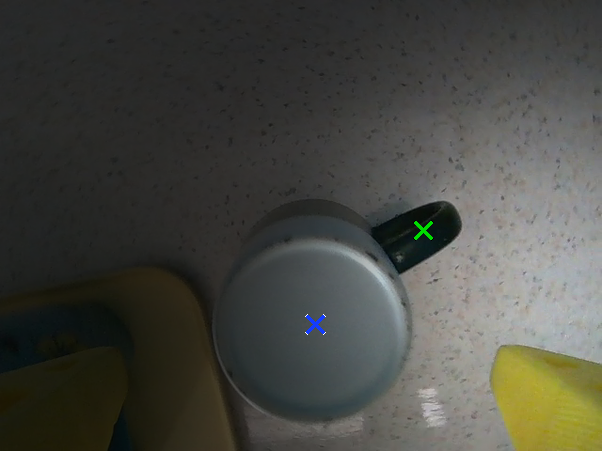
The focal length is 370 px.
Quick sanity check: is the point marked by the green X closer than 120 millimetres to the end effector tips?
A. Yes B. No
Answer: A
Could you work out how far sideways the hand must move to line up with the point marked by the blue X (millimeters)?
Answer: Right 3 millimetres.
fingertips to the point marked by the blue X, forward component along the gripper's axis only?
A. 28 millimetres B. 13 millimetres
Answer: A
